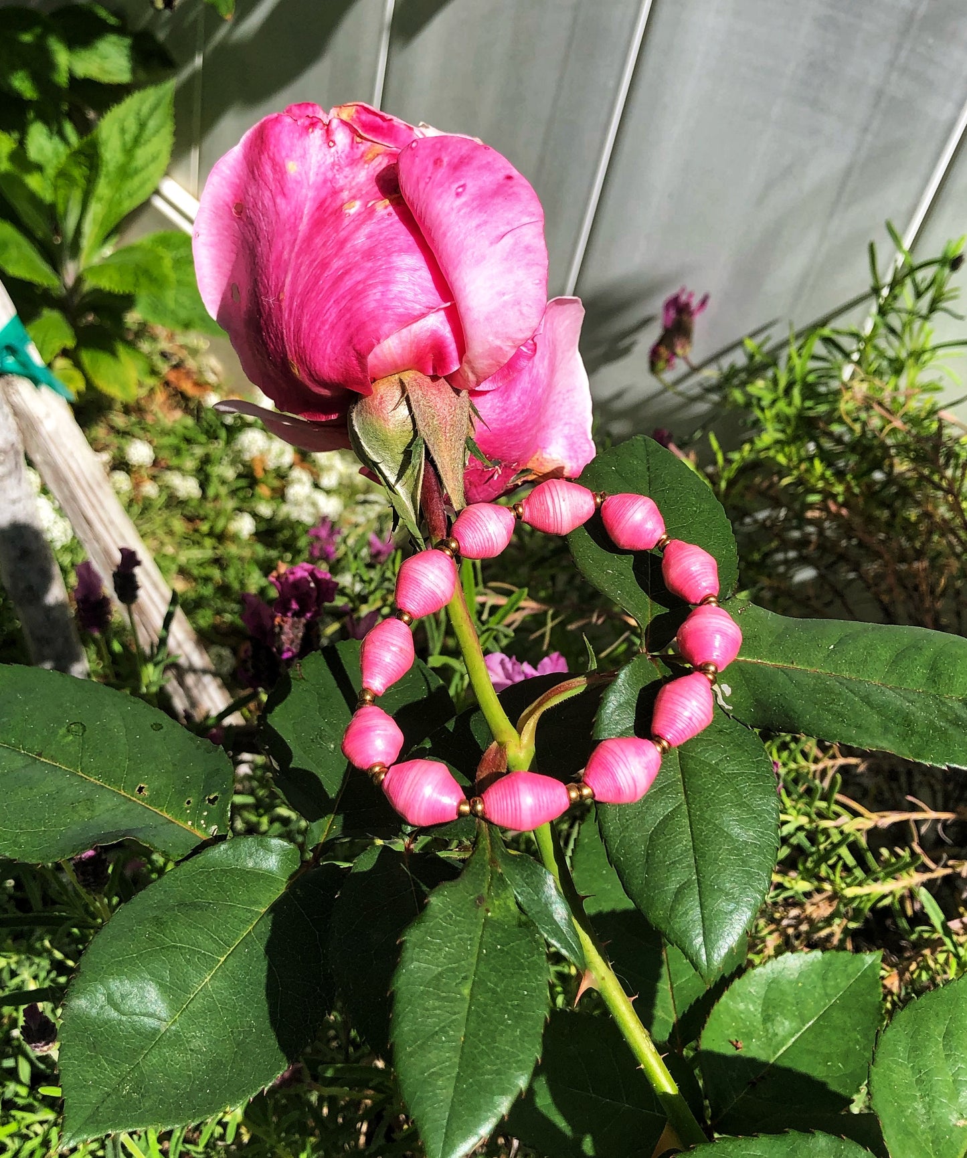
the pink paper bead at (x=524, y=800) tip-to-tip length: 1.4 centimetres
grip width for the beaded bracelet at (x=610, y=756): 7.5 centimetres
the rose bloom at (x=391, y=285) est. width: 8.5 centimetres
the dark green rose leaf at (x=692, y=827) width: 3.1 centimetres
